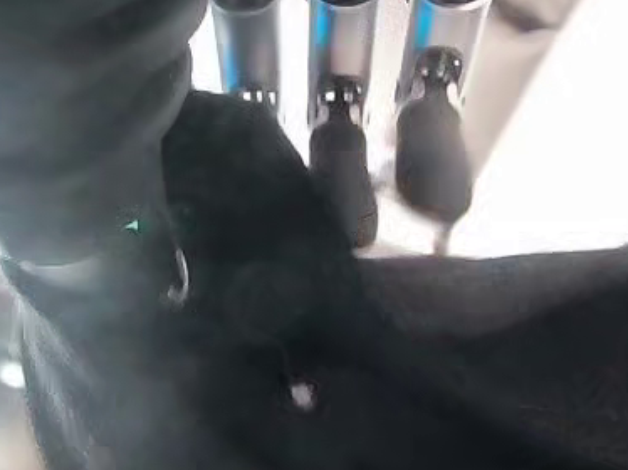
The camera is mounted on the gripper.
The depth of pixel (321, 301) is 5.5 centimeters.
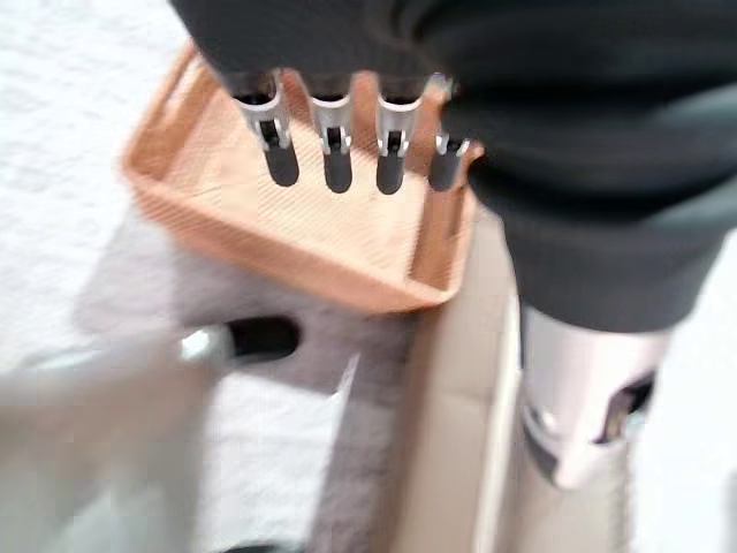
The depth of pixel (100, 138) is 57.9 centimeters.
